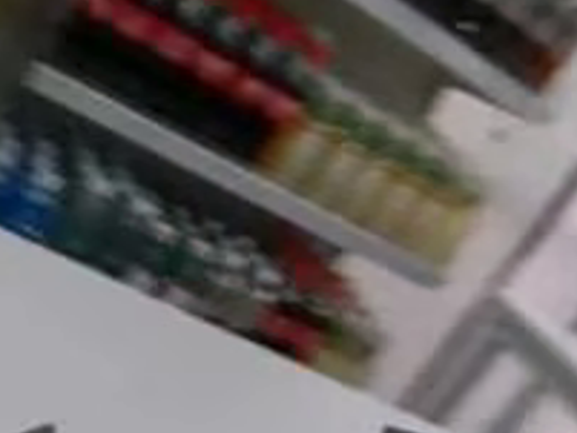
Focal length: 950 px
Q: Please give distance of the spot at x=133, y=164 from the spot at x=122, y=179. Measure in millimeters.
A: In the real scene, the spot at x=133, y=164 and the spot at x=122, y=179 are separated by 105mm, point to point.
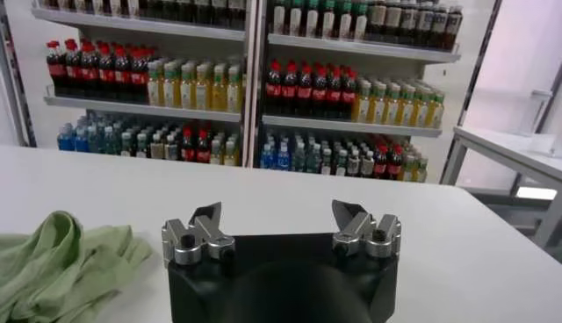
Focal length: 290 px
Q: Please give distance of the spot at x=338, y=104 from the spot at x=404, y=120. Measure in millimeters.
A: In the real scene, the spot at x=338, y=104 and the spot at x=404, y=120 are separated by 336mm, point to point.
